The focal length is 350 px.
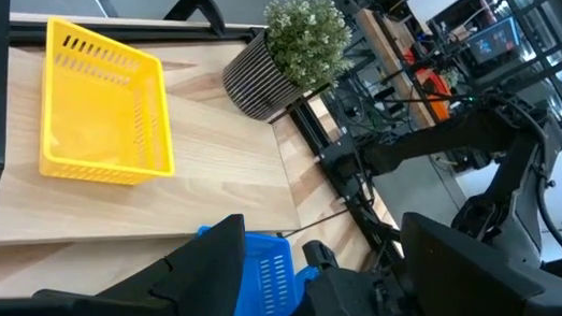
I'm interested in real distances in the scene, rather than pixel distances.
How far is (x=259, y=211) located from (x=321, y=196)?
0.259 m

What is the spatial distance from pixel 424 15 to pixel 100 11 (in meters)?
1.718

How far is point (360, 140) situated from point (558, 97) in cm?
450.2

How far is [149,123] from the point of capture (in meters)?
0.386

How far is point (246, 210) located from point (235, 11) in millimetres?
2393

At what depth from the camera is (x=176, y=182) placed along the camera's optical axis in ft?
1.400

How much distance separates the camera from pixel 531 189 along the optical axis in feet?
1.215

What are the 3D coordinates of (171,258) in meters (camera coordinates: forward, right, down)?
(0.074, -0.023, 0.021)

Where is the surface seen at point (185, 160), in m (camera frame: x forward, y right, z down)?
(0.452, -0.123, 0.004)

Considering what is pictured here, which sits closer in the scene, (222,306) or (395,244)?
(222,306)

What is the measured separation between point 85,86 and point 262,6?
277.9 centimetres

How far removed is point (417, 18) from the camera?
2.023m

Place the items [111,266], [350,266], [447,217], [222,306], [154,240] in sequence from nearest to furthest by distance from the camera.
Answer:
1. [222,306]
2. [111,266]
3. [154,240]
4. [350,266]
5. [447,217]

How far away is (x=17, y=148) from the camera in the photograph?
1.044 ft

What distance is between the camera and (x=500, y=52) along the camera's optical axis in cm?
304.6

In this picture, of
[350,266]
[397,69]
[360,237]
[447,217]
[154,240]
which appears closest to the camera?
[154,240]

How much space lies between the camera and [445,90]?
2.391 metres

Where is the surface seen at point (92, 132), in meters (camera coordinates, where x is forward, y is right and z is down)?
(0.372, -0.198, -0.026)

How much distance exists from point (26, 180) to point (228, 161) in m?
0.247

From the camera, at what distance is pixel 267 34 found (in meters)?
0.594

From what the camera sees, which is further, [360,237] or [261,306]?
[360,237]

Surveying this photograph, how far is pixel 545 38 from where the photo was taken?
3.577 metres

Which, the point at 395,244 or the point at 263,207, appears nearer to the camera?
the point at 263,207
